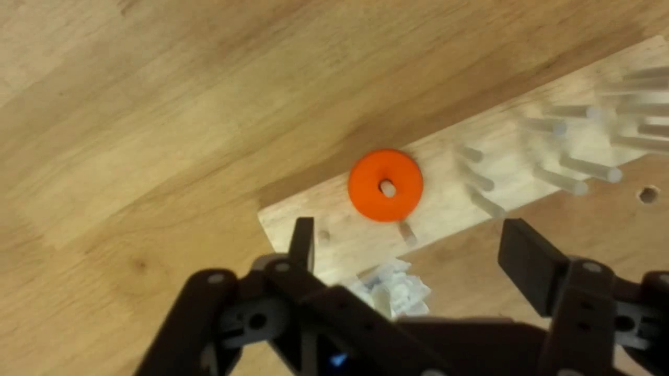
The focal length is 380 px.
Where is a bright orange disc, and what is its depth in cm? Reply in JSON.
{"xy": [387, 165], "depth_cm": 18.7}
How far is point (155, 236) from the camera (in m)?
0.214
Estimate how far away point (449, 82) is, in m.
0.196
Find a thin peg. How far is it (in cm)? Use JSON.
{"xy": [649, 145], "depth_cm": 18.9}
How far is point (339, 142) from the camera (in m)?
0.203
